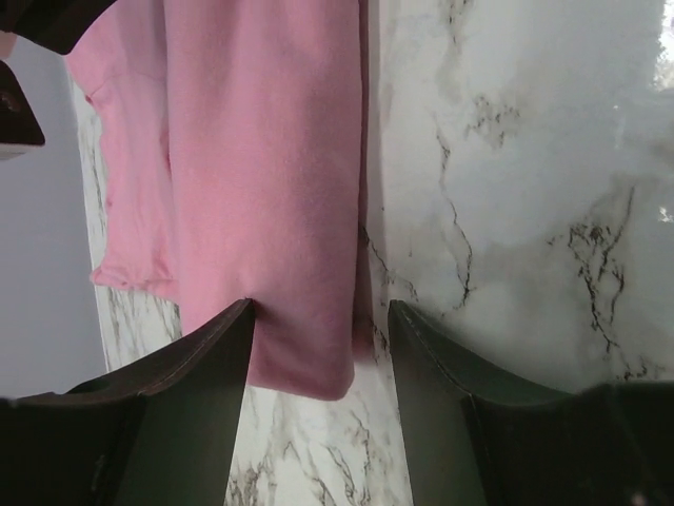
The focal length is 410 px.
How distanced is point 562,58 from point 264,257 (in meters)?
0.108

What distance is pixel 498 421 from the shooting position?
5.2 cm

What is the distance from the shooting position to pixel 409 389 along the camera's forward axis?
11.7 centimetres

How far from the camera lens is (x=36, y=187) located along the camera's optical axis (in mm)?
519

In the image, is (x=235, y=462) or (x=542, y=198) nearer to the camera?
(x=542, y=198)

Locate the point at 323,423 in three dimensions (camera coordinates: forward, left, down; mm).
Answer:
(201, 8, 81)

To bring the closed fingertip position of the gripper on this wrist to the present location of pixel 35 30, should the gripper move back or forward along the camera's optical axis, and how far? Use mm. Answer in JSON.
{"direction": "forward", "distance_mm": 19}

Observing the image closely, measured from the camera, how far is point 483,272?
0.412 ft

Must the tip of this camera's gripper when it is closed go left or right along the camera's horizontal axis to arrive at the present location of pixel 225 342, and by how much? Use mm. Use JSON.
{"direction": "left", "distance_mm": 25}

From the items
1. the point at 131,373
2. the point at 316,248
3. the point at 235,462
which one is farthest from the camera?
the point at 235,462

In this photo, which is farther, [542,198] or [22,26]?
[22,26]

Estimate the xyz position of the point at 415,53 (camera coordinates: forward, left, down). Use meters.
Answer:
(0.132, -0.024, -0.066)

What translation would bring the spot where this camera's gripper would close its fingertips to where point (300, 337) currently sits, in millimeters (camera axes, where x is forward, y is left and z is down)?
(3, 8, 11)

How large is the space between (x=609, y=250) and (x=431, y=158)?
0.058 m

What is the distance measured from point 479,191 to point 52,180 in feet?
1.926

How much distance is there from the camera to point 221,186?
154 millimetres

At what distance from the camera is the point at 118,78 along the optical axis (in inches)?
12.68

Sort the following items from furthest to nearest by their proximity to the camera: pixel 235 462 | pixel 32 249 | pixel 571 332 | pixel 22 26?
pixel 32 249
pixel 235 462
pixel 22 26
pixel 571 332

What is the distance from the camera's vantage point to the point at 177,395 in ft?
0.263

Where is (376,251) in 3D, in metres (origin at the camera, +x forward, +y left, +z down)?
(0.158, -0.014, -0.003)

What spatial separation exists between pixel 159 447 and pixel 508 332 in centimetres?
9.7

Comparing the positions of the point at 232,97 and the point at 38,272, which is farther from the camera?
the point at 38,272

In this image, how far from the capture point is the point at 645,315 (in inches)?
3.78

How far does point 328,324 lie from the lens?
0.488 feet

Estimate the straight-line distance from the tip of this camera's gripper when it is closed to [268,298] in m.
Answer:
0.021

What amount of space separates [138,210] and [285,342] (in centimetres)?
24.4

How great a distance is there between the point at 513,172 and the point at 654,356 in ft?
0.186
